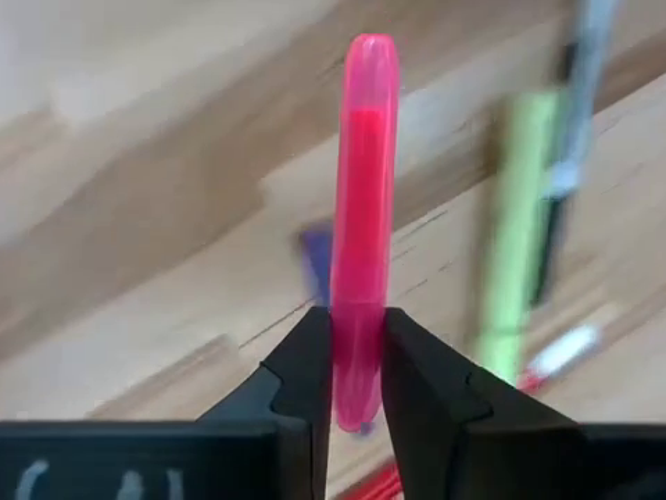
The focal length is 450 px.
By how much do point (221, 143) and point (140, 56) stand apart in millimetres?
39

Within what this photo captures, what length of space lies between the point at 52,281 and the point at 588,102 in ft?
0.71

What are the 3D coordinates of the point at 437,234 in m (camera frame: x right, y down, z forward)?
(0.042, -0.006, 0.182)

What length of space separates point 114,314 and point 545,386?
0.608 feet

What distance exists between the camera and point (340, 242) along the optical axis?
92 mm

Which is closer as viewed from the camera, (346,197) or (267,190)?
(346,197)

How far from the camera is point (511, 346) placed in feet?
0.59

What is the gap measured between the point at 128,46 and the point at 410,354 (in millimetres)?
138

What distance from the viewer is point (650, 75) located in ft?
0.62

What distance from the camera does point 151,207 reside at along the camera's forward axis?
15.8cm

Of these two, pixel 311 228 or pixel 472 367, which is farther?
pixel 311 228

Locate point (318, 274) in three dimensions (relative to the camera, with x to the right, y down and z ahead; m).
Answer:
(-0.006, 0.009, 0.170)

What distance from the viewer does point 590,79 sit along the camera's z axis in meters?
0.18

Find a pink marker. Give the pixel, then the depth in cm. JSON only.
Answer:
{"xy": [364, 181], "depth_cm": 8.8}

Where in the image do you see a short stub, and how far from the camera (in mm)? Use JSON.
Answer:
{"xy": [353, 409], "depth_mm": 99}

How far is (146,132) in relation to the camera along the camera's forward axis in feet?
0.51

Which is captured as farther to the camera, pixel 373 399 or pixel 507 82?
pixel 507 82

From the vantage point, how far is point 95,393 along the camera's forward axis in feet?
0.54

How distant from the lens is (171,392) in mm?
170
